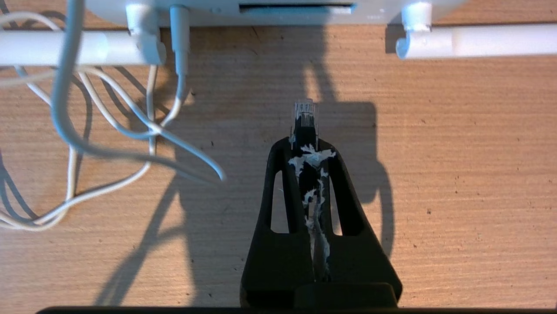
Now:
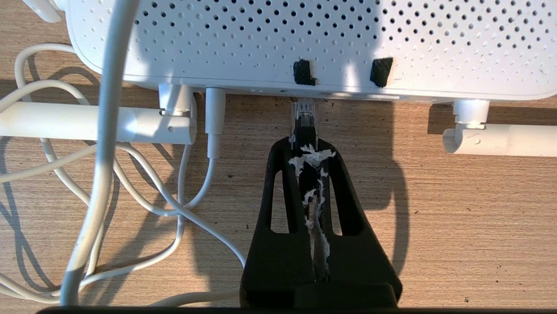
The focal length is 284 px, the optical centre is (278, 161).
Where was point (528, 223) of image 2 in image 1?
[480, 133]
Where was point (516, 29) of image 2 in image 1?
out of view
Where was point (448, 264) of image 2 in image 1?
[409, 175]
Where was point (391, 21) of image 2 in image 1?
out of view
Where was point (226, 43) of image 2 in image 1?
out of view
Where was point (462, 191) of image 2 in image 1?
[416, 104]
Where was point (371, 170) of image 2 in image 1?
[328, 85]
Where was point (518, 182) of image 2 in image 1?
[467, 94]
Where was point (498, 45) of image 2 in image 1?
out of view
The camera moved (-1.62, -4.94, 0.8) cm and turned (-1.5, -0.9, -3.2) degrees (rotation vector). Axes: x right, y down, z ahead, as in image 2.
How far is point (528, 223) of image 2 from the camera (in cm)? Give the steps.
Match in image 1: (480, 133)
Lens distortion: small
Without the rotation = (480, 133) rotated by (1.5, 0.9, 3.2) degrees = (489, 137)
Shift in y = 137 - 223 = -86 px
Pixels from centre = 137 - 161 = -24 px
Depth = (focal length × move down - pixels from centre × move ahead) / shift = (284 × (-4.94) - (-24) × 0.8) / (-86) = (-1402.96 - (-19.2)) / (-86) = -1383.76 / (-86) = 16.1 cm
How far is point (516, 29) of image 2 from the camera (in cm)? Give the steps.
Match in image 1: out of view, so can't triangulate
Estimated depth ≈ 11.0 cm
